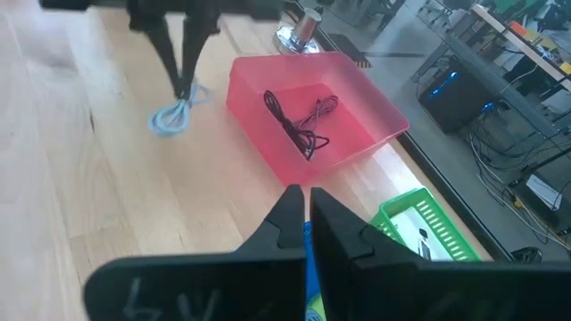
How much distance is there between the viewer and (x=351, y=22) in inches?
134.85

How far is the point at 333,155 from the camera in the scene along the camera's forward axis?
44.9cm

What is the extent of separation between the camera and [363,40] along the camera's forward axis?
3.29 m

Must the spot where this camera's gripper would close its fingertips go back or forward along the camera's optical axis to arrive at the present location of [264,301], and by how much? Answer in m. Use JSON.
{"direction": "back", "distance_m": 0.073}

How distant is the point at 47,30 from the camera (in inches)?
13.95

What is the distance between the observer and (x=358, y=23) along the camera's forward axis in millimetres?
3477

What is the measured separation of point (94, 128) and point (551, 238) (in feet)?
11.44

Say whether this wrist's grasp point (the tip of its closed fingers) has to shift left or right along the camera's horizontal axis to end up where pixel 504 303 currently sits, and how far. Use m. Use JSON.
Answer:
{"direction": "right", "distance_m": 0.018}

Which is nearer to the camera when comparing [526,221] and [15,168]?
[15,168]

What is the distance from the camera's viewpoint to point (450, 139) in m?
2.83

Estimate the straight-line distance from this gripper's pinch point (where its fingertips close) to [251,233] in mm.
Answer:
219

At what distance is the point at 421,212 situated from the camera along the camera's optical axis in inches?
16.00

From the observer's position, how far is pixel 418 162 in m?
0.54

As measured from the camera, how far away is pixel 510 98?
8.968 feet

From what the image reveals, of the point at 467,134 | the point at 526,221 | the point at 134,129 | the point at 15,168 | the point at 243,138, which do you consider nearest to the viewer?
the point at 15,168

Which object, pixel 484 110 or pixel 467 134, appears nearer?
pixel 484 110

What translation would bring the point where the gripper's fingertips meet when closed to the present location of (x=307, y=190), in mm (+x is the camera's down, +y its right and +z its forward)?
(23, 19, 274)

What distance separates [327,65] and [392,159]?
0.21 m

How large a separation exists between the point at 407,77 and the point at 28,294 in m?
3.62

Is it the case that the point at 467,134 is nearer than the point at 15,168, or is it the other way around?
the point at 15,168

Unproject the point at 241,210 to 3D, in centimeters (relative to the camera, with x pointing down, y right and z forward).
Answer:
(5.8, -4.9, 32.5)

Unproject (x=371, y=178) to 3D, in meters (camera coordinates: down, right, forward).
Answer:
(0.032, 0.137, 0.461)

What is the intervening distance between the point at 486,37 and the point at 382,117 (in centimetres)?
331.7

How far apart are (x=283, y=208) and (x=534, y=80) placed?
3.63 metres

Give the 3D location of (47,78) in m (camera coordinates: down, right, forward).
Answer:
(-0.088, -0.262, 0.316)

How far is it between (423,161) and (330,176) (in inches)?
8.78

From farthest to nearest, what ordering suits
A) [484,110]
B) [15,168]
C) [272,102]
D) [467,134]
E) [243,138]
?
[467,134]
[484,110]
[272,102]
[243,138]
[15,168]
